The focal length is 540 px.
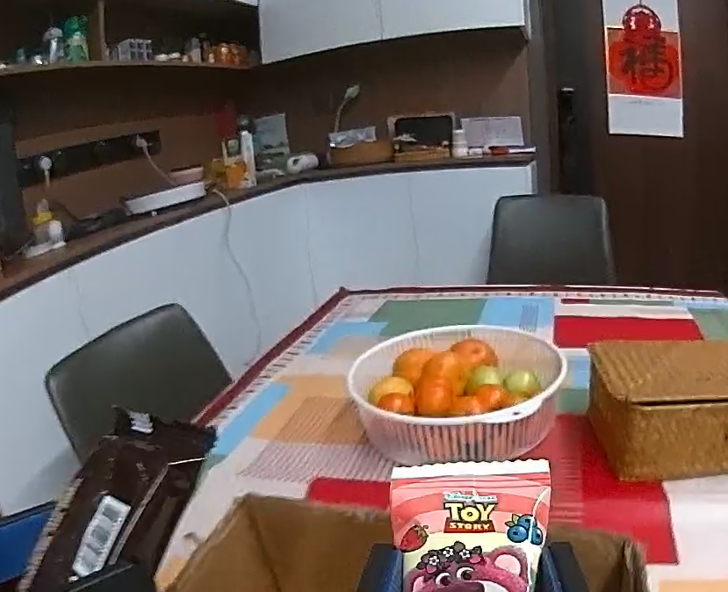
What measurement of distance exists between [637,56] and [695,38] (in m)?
0.289

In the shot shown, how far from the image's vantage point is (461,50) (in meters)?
2.060

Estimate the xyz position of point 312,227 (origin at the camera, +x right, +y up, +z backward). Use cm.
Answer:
(-21.3, 27.8, -218.7)

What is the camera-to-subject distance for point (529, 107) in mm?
2030

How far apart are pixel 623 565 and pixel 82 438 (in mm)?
859

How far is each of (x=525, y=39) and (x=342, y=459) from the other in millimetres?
1919

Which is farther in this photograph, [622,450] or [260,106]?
[260,106]

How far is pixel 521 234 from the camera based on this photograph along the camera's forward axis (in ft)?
5.478

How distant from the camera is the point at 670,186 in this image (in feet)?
6.863

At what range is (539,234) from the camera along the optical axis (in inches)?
64.96

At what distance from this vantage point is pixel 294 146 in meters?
2.407

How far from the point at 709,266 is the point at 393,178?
146.8 centimetres

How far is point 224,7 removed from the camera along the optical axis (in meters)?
1.897

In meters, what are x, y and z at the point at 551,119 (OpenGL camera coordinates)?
(0.750, 0.777, -2.126)

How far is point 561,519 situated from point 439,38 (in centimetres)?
194.0

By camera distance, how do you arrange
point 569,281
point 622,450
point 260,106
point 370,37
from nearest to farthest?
point 622,450 < point 569,281 < point 370,37 < point 260,106

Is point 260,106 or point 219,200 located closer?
point 219,200

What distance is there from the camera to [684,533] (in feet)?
1.260

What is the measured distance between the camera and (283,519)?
305 mm

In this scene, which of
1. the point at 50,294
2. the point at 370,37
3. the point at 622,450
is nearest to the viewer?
the point at 622,450

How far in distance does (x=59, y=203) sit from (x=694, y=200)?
245.6cm

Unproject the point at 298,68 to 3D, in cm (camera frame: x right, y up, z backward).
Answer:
(-32.9, 103.0, -229.3)

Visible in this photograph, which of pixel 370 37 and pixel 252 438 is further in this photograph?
pixel 370 37
